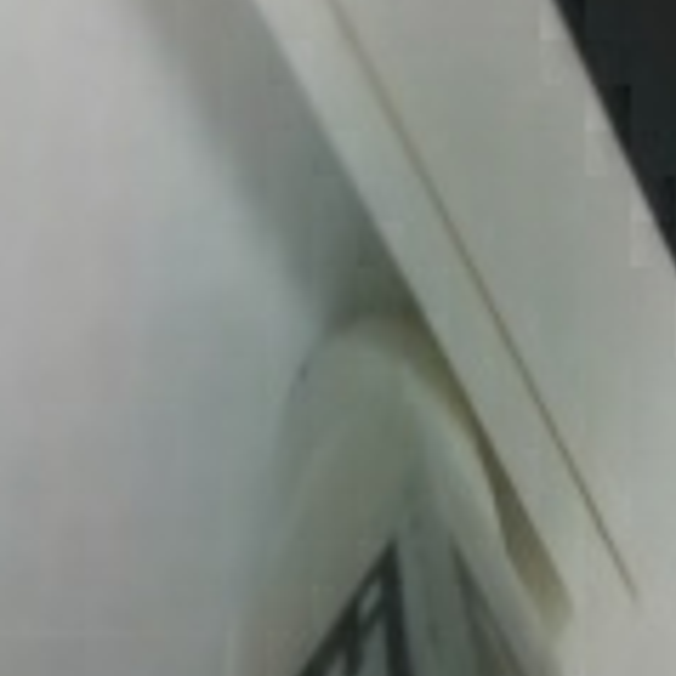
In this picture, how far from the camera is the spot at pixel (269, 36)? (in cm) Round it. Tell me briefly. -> The distance between the lens and the spot at pixel (269, 36) is 14 centimeters.
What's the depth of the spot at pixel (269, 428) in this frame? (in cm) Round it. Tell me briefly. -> The distance from the camera to the spot at pixel (269, 428) is 14 centimeters.
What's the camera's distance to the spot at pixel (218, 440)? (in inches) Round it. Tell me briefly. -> Along the camera's viewing axis, the spot at pixel (218, 440) is 6 inches out.
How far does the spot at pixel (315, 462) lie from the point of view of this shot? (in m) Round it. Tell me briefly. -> Relative to the camera, the spot at pixel (315, 462) sits at a depth of 0.12 meters.
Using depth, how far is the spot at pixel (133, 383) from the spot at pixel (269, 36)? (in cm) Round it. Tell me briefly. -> From the spot at pixel (133, 383) to the spot at pixel (269, 36) it is 4 centimeters.
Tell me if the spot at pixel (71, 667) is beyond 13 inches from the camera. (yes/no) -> no
